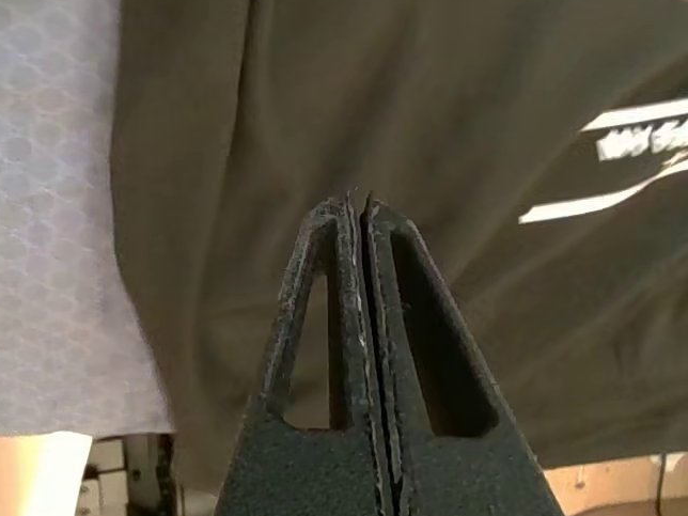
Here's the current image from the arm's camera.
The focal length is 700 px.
[request] Where in the image do you see the garment, and how far from the camera (in inches)? Don't guess: give None if it isn't shown.
[reply] [519, 8], 7.2 inches
